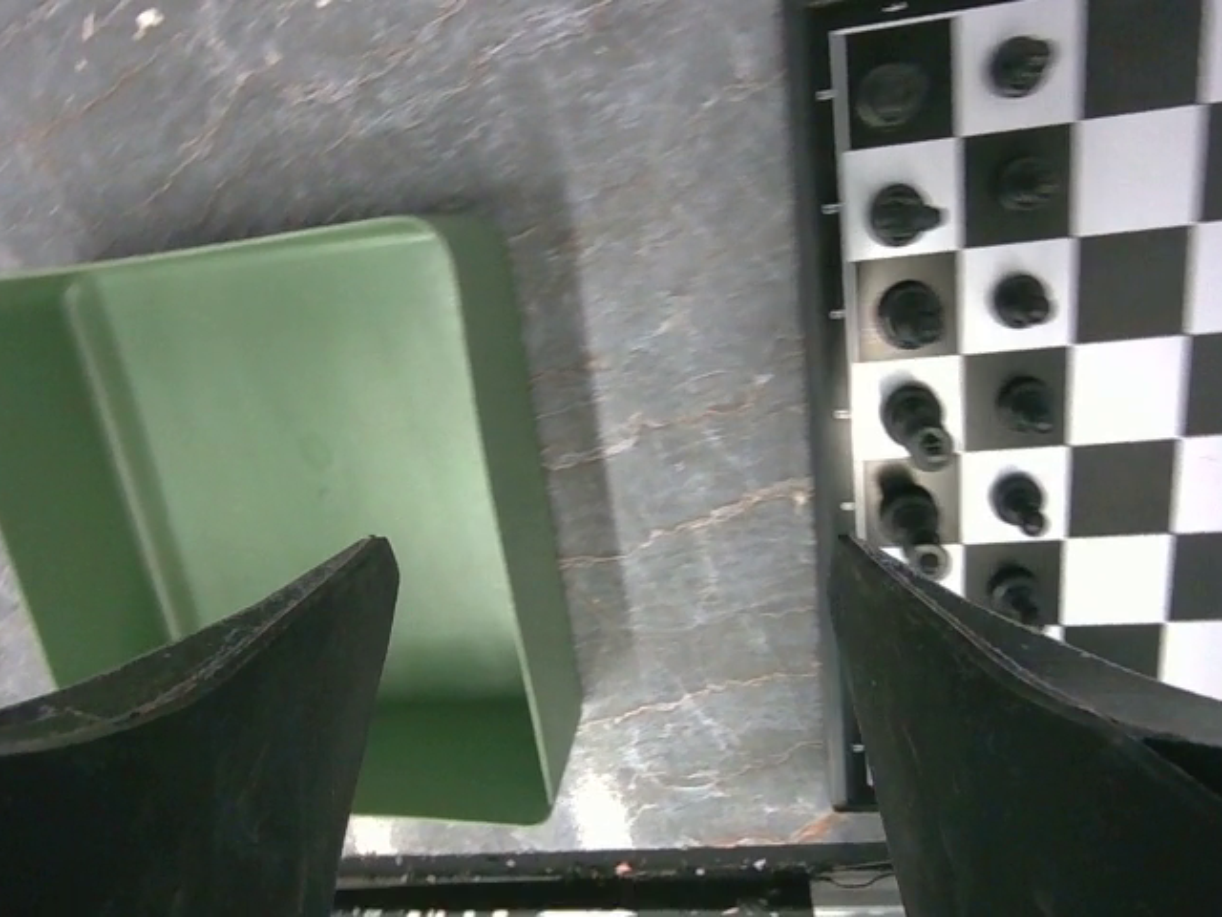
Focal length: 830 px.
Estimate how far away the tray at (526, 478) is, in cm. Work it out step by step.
Physical size ≈ 18.9 cm
Edges: (19, 585), (548, 507)
Size in pixels = √((548 - 19)² + (585 - 507)²) = 535 px
Depth = focal length × physical size / size in pixels = 830 × 18.9 / 535 = 29.3 cm
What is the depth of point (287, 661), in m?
0.100
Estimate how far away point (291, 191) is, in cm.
28.7
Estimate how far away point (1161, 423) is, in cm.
24.8
